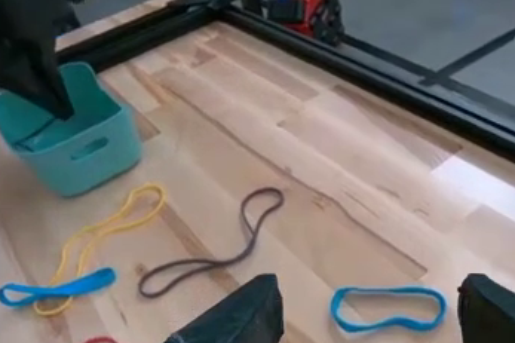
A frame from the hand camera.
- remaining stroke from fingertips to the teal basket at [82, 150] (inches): 12
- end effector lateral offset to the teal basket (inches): left: 9
